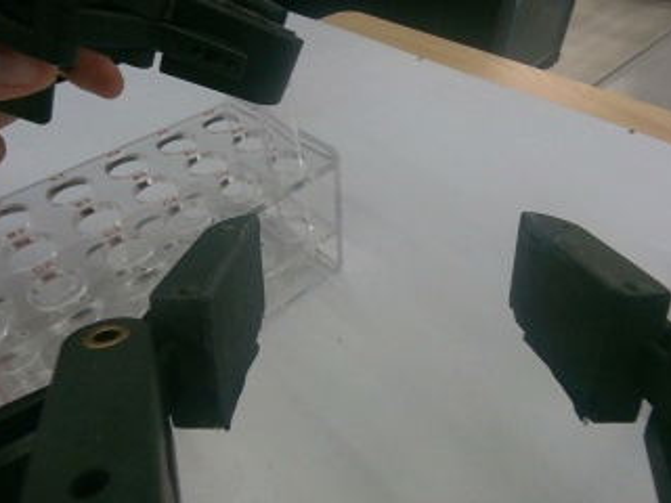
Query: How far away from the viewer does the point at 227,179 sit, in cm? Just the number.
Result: 19.0
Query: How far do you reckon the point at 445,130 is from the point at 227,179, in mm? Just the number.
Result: 207
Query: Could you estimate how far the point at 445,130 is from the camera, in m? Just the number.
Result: 0.341
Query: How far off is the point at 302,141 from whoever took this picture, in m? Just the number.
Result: 0.198
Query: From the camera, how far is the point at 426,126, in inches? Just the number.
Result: 13.6
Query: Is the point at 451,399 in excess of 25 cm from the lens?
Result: No
